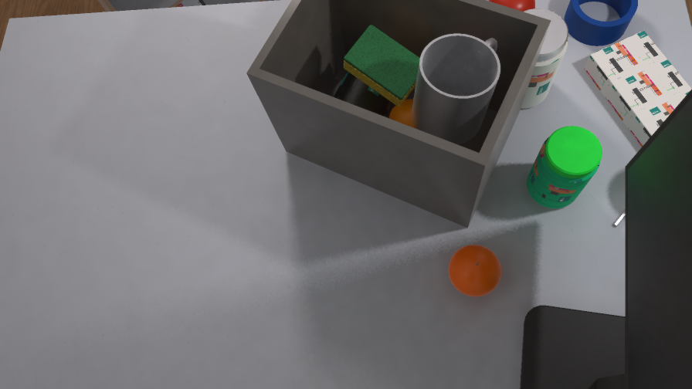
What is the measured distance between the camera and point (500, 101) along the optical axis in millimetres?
828

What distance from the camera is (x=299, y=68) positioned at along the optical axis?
30.54 inches

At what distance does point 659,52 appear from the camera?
822mm

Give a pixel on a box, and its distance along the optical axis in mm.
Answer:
(637, 83), 808 mm

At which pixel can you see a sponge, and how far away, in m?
[383,65], 0.714 m

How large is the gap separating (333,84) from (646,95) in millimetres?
461

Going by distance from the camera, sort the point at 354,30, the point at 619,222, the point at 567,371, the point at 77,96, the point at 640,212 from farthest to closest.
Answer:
1. the point at 77,96
2. the point at 354,30
3. the point at 619,222
4. the point at 567,371
5. the point at 640,212

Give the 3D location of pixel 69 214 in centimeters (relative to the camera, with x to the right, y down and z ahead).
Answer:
(-43.2, 3.1, 88.3)

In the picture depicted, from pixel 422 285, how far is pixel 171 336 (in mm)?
359

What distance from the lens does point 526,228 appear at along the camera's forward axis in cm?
79.1

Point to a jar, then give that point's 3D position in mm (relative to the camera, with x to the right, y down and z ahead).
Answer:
[564,167], at (266, -33, 688)

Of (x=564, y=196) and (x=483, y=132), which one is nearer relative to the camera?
(x=564, y=196)

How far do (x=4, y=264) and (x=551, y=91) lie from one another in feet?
2.881

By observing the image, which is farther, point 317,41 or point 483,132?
point 483,132

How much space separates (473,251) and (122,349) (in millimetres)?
506

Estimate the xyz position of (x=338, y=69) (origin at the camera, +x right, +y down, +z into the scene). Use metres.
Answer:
(-0.012, -0.203, 0.913)

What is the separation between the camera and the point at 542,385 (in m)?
0.707

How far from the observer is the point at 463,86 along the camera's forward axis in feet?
2.373

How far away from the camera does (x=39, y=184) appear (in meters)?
0.909

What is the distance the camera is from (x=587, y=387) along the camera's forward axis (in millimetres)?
701
